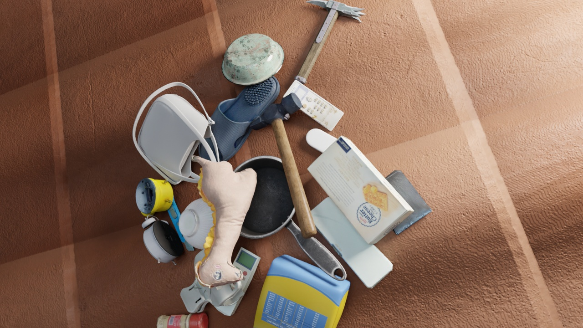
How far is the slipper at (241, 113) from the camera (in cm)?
97.7
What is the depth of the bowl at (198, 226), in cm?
92.3
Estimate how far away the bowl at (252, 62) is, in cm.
99.9
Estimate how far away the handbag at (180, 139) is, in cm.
95.8
